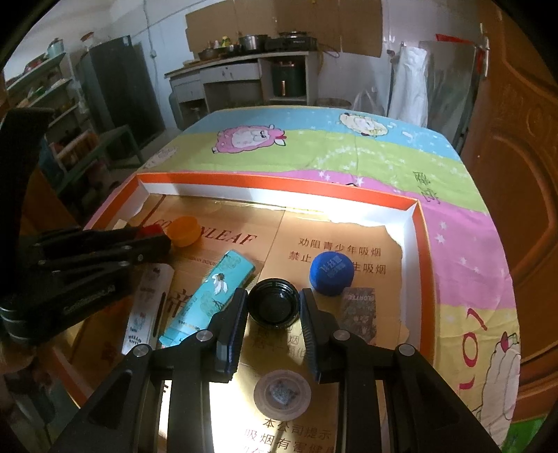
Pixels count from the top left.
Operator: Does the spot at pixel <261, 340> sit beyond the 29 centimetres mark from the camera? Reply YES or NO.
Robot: NO
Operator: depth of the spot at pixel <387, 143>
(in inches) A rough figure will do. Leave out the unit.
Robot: 11
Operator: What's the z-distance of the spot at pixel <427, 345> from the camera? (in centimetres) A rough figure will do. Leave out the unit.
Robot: 8
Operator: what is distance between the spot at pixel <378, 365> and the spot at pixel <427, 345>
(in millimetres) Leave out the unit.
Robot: 52
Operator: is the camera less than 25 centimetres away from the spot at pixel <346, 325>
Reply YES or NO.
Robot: YES
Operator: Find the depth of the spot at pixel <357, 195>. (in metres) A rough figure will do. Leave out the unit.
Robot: 0.16
